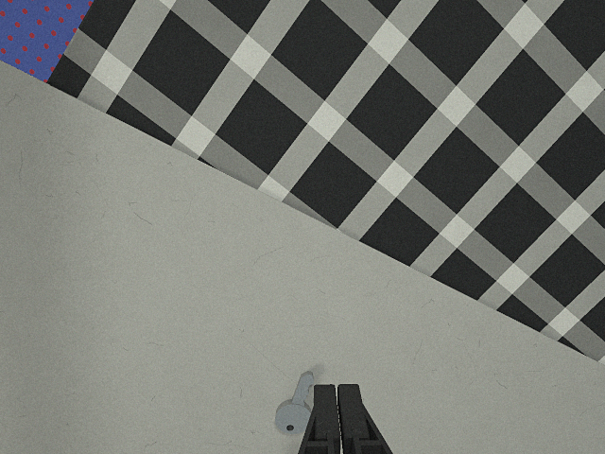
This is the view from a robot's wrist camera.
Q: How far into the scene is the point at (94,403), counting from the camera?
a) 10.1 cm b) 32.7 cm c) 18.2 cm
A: c)
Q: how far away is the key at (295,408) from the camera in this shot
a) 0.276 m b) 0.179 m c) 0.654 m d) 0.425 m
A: b)
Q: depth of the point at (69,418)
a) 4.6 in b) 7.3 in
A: b)
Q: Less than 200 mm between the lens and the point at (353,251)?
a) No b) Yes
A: b)
